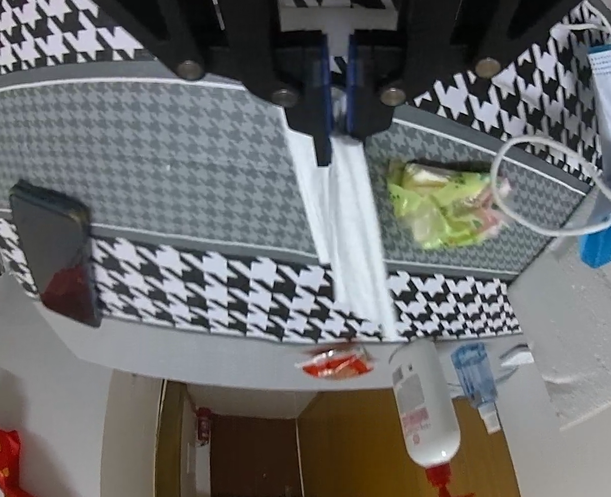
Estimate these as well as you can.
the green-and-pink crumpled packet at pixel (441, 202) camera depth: 15.8 centimetres
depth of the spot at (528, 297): 23.7 centimetres
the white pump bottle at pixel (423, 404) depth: 27.7 centimetres
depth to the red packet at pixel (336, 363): 30.6 centimetres
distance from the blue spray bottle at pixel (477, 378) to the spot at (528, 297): 16.2 centimetres
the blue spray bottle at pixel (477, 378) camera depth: 33.7 centimetres
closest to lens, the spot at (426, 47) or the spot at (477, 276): the spot at (426, 47)
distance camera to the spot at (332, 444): 213.2 centimetres
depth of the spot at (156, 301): 25.2 centimetres
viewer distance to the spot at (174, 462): 190.3 centimetres
